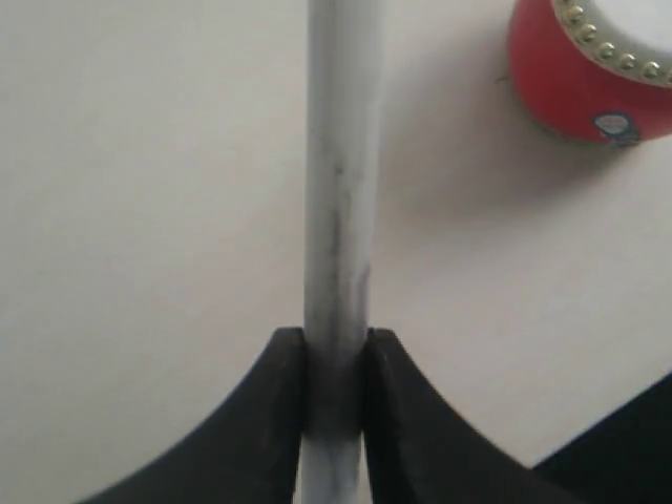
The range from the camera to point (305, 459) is 0.109 metres.
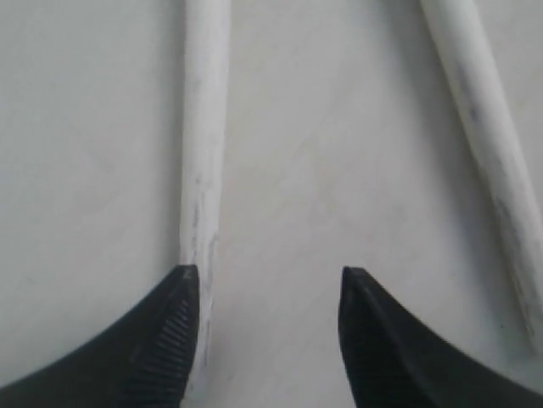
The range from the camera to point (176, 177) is 0.151 metres.
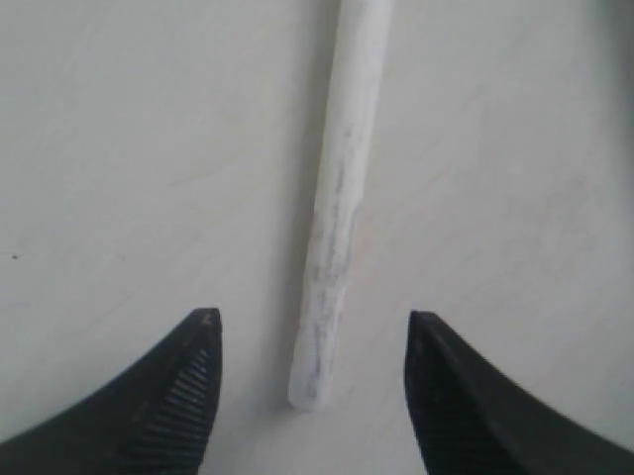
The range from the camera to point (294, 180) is 0.149 metres.
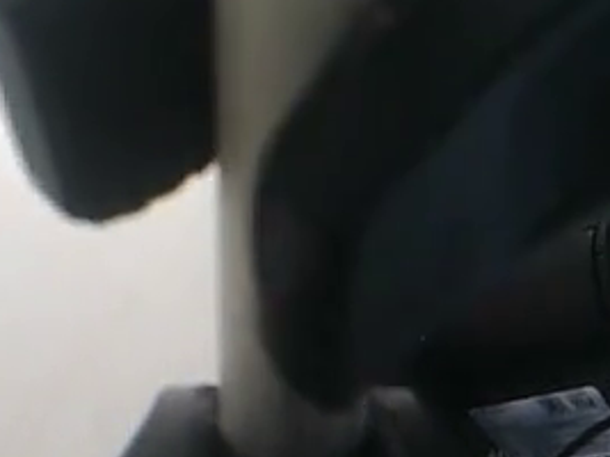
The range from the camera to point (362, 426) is 0.105 metres.
